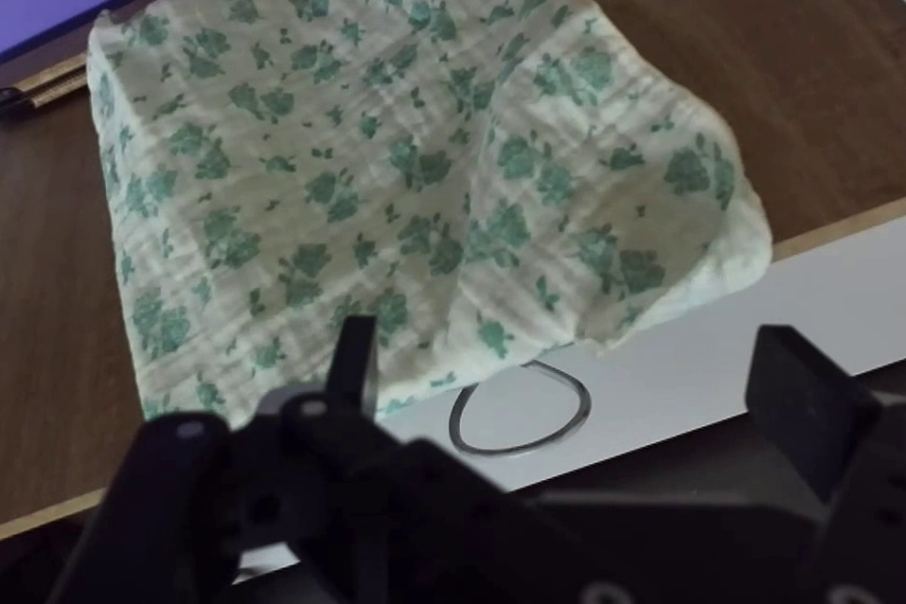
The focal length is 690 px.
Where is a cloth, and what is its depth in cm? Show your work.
Pixel: (406, 151)
Opposite edges: (114, 246), (696, 98)
Apparent span = √((696 - 114)² + (246 - 98)²) = 601 px
Actual span ≈ 21.1 cm
Depth = focal length · actual span / apparent span = 690 · 21.1 / 601 = 24.2 cm
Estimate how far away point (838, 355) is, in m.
0.573
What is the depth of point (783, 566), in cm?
8.4
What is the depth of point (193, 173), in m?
0.256
